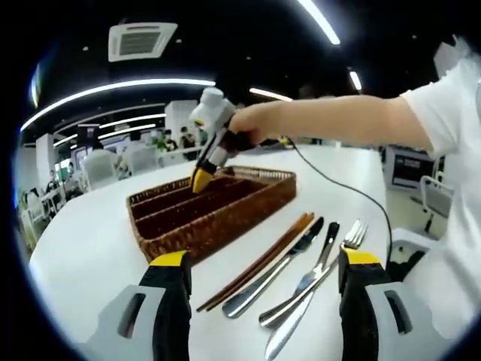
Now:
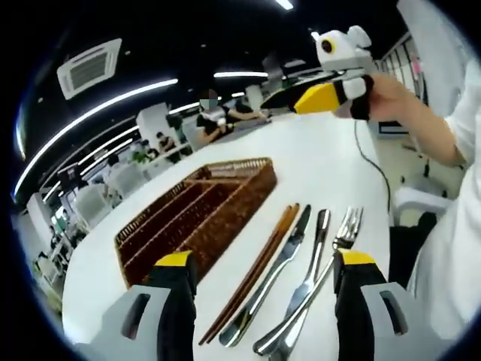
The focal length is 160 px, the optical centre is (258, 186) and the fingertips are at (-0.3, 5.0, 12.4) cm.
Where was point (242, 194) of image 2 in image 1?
[267, 193]
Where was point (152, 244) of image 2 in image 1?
[167, 212]
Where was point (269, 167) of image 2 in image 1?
[293, 180]
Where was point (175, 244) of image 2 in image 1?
[190, 219]
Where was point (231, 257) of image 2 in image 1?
[248, 240]
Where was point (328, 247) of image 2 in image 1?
[335, 249]
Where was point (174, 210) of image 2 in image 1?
[196, 192]
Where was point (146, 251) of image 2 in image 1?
[160, 217]
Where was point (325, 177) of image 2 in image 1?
[338, 200]
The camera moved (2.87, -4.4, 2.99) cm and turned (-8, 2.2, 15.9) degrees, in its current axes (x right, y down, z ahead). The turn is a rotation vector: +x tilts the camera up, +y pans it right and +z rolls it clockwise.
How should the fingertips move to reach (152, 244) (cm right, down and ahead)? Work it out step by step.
Same point in image 1: (167, 212)
Lens distortion: too large to triangulate
Depth ≈ 20.0 cm
Right of the camera ≈ -16.7 cm
Down from the camera ≈ 9.2 cm
From the fingertips = (right, down, depth) − fingertips = (-16.7, 9.2, 20.0) − (-0.3, 5.0, 12.4) = (-16.4, 4.2, 7.6) cm
Would closing now pinch that exact spot? no
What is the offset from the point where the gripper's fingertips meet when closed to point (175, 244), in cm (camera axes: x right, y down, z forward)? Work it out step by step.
Same point in image 1: (190, 219)
Lens distortion: too large to triangulate
Depth ≈ 23.4 cm
Right of the camera ≈ -14.2 cm
Down from the camera ≈ 9.9 cm
From the fingertips = (right, down, depth) − fingertips = (-14.2, 9.9, 23.4) − (-0.3, 5.0, 12.4) = (-13.9, 4.9, 11.0) cm
Would closing now pinch that exact spot? no
